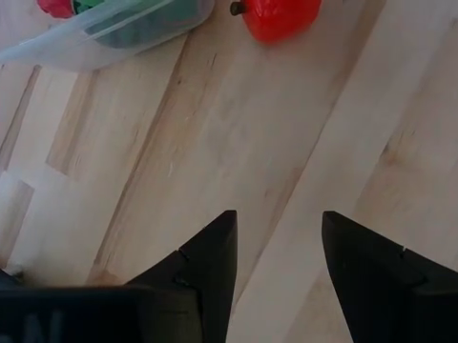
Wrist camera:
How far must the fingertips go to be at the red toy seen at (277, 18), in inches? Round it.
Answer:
6
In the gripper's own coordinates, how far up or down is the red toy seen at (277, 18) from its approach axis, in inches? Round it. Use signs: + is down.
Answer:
-3
